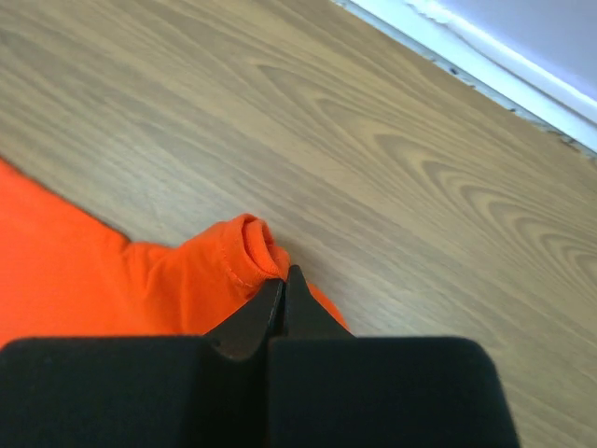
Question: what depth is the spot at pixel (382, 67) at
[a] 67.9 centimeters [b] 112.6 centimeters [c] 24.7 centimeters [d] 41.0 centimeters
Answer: c

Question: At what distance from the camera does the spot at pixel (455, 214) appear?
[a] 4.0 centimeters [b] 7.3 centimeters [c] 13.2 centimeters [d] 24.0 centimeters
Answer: d

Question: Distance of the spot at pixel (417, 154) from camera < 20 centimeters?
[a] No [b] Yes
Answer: a

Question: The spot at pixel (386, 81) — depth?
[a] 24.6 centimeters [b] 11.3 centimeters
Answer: a

